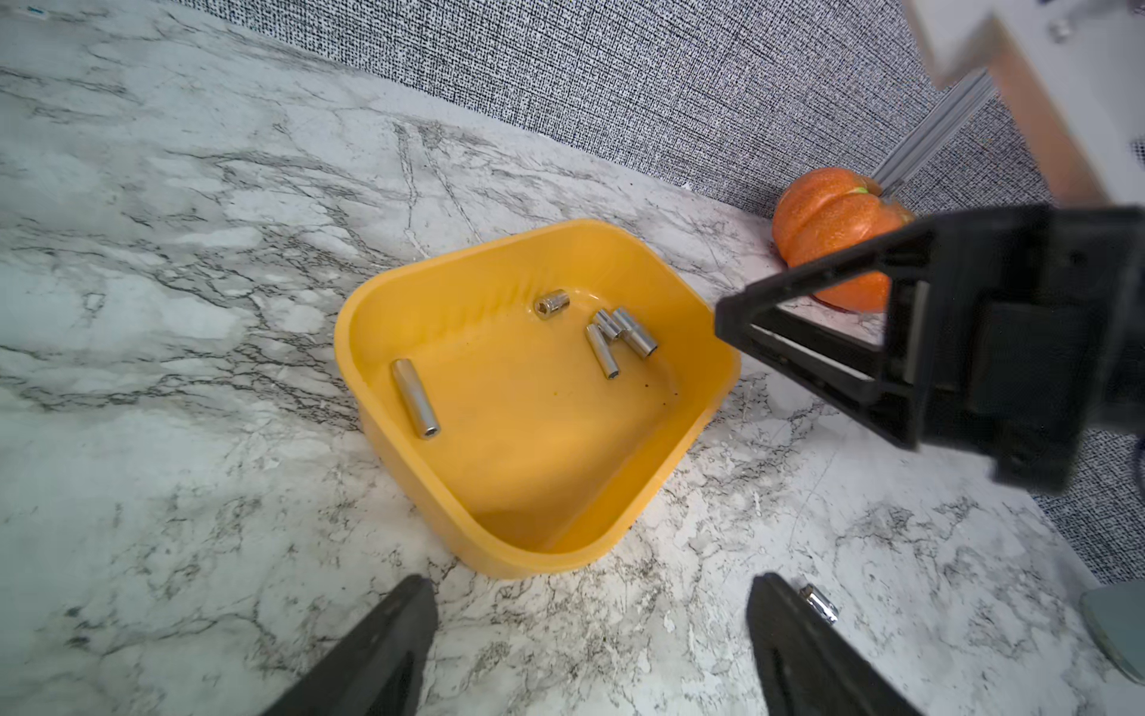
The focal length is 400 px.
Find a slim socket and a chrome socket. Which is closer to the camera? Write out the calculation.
Slim socket: pixel (415, 398), depth ≈ 21.5 cm
Chrome socket: pixel (638, 339), depth ≈ 31.7 cm
Comparison: 21.5 < 31.7
Closer: slim socket
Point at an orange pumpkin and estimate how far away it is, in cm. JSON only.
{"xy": [832, 212], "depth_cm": 48.5}
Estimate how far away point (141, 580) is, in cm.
14.5
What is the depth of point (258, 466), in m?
0.179
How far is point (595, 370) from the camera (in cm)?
29.4
